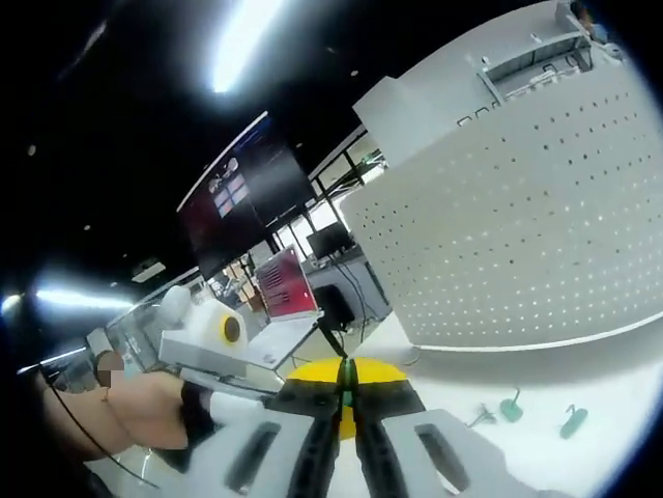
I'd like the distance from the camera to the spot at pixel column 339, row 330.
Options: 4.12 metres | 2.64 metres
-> 2.64 metres
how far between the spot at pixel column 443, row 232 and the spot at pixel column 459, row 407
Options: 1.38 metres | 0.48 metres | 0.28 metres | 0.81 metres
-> 0.28 metres
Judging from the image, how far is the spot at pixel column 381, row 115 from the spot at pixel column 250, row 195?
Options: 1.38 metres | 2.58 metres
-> 2.58 metres
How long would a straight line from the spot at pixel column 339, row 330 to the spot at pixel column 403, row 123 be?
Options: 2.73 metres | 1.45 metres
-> 2.73 metres
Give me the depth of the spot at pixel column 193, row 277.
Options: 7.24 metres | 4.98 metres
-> 4.98 metres
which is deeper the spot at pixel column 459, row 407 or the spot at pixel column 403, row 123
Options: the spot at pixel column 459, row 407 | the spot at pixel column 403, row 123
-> the spot at pixel column 403, row 123
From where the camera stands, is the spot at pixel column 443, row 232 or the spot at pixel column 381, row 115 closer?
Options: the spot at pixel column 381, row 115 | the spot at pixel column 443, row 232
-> the spot at pixel column 443, row 232
